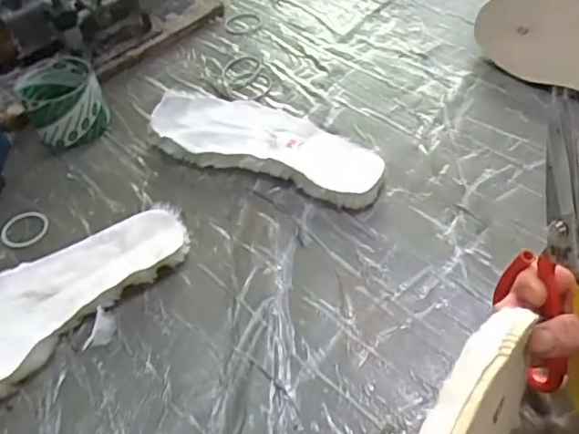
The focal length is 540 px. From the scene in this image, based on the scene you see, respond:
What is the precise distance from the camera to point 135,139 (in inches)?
22.69

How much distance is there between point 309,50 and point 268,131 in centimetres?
17.0

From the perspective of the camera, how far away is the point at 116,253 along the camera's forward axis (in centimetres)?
46.3

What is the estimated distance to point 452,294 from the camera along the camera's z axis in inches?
16.66

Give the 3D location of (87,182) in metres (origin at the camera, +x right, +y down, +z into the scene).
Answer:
(-0.202, -0.034, 0.537)

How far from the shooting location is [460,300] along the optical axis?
1.368 ft

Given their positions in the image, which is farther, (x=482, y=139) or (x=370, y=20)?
(x=370, y=20)

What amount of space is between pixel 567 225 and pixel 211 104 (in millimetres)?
389

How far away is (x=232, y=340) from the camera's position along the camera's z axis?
41.0 centimetres

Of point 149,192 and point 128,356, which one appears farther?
point 149,192

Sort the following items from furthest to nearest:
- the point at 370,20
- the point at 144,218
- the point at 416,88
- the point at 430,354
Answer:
the point at 370,20 → the point at 416,88 → the point at 144,218 → the point at 430,354

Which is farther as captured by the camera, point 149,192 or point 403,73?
point 403,73

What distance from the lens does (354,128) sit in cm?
55.8

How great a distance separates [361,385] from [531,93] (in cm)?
37.4

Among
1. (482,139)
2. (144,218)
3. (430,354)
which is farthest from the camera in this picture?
(482,139)

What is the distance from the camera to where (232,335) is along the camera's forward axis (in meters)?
0.413

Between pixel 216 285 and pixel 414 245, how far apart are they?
0.168 meters

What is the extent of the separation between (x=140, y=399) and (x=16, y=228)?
0.223 m

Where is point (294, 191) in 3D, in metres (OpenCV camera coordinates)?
(0.005, -0.024, 0.501)

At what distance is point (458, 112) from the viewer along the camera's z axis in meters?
0.558

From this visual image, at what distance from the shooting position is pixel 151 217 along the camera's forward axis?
48.0 cm

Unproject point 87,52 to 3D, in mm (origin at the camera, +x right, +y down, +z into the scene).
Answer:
(-240, -196, 642)

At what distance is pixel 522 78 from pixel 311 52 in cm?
24.0
